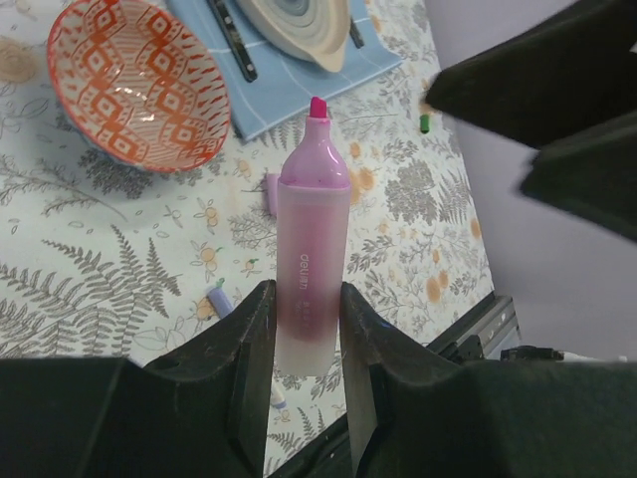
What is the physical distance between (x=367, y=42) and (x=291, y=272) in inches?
20.61

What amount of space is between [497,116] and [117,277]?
0.826 ft

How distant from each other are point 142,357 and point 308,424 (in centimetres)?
17.7

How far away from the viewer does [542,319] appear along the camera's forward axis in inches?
29.67

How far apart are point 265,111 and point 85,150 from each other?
17.3 cm

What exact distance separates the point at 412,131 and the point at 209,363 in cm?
60.3

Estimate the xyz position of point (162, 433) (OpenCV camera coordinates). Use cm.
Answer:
(-1.6, 2.1, 4.3)

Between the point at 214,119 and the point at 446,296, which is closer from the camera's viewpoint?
the point at 214,119

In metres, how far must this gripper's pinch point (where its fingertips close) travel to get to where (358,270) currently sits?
0.318

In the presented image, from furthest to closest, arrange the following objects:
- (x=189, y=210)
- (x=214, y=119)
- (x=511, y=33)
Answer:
(x=511, y=33), (x=189, y=210), (x=214, y=119)

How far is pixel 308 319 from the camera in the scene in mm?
138

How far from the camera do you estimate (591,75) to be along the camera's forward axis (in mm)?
154

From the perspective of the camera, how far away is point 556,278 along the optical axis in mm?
721

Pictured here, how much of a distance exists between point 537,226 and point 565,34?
2.192 ft

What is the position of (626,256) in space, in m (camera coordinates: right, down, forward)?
(0.528, 0.023, 0.644)

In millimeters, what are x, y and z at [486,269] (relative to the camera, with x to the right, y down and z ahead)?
(330, 50, 732)

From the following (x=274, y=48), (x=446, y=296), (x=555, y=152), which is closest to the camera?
(x=555, y=152)

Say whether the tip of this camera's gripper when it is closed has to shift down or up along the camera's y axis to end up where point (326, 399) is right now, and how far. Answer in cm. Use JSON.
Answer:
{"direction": "down", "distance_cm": 14.0}

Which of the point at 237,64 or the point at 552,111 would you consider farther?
the point at 237,64

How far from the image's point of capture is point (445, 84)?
14.8 centimetres

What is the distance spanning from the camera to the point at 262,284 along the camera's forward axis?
0.136 metres

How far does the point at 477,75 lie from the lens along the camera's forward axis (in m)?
0.148

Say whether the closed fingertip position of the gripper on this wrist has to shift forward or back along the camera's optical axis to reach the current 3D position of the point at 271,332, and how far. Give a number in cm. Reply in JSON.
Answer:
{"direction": "back", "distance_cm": 3.3}

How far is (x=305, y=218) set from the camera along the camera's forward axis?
0.123 meters

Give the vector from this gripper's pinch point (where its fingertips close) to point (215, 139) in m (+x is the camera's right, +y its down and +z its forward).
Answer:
(-0.069, -0.093, 0.137)

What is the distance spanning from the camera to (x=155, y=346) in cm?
28.2

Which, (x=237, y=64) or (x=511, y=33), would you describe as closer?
(x=237, y=64)
